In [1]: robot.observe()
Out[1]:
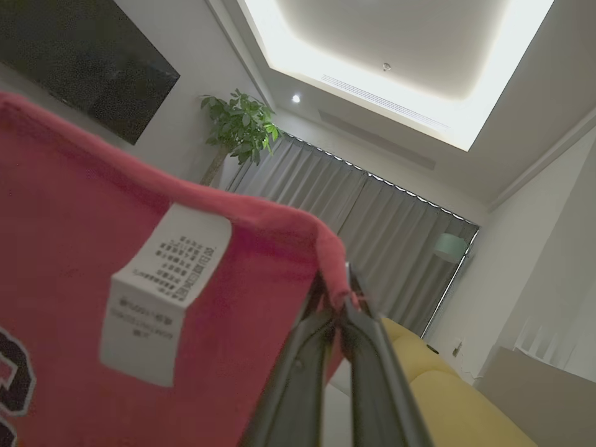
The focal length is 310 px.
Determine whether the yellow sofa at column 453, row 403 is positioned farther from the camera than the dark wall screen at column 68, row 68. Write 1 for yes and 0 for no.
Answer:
0
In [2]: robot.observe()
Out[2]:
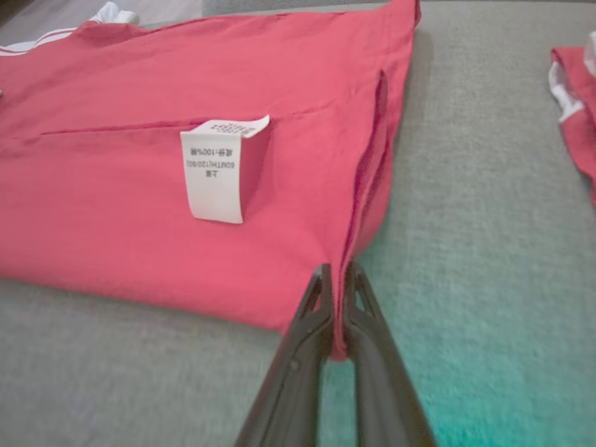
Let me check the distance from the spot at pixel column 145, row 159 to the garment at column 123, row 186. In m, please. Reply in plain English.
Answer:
Looks like 0.02 m.
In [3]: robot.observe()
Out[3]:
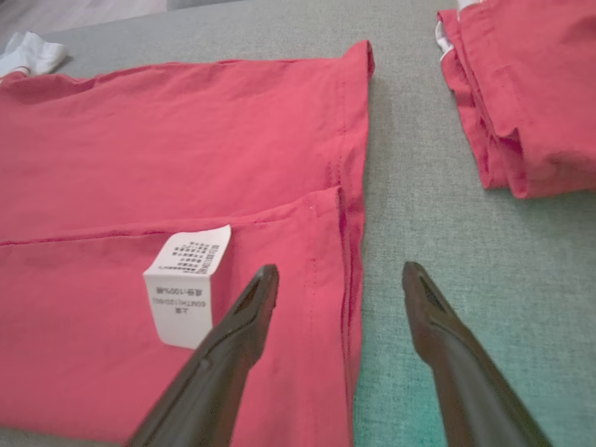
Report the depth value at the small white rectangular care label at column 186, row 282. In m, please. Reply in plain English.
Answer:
Close to 0.12 m.
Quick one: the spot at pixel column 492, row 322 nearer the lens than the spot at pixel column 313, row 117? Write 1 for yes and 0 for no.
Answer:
1
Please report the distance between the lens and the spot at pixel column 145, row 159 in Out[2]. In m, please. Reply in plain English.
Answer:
0.17 m or so.
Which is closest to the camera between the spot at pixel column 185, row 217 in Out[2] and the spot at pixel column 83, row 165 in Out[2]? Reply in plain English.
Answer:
The spot at pixel column 185, row 217 in Out[2] sits closer.
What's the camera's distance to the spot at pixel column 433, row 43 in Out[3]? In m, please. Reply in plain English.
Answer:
That's 0.21 m.
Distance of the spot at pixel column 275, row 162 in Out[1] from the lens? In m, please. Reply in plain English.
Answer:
It's 4.07 m away.
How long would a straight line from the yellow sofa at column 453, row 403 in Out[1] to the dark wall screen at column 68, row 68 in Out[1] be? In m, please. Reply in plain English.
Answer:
About 2.70 m apart.
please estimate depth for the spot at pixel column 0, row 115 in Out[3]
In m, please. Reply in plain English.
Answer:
I'd say 0.25 m.
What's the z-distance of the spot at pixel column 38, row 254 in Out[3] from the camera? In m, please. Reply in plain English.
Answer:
Roughly 0.17 m.
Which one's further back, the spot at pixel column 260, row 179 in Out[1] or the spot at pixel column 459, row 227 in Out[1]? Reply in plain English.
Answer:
The farther one is the spot at pixel column 260, row 179 in Out[1].
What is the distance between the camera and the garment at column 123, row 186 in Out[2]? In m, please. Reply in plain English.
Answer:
Close to 0.16 m.
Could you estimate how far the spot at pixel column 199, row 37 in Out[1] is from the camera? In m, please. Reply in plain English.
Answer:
Depth: 2.86 m.
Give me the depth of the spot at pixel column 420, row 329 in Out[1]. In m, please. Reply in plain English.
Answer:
Close to 3.09 m.
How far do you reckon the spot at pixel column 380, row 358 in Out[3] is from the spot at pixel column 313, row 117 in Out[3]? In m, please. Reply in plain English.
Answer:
approx 0.13 m
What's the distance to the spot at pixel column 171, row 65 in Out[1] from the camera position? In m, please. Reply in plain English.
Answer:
About 2.69 m.
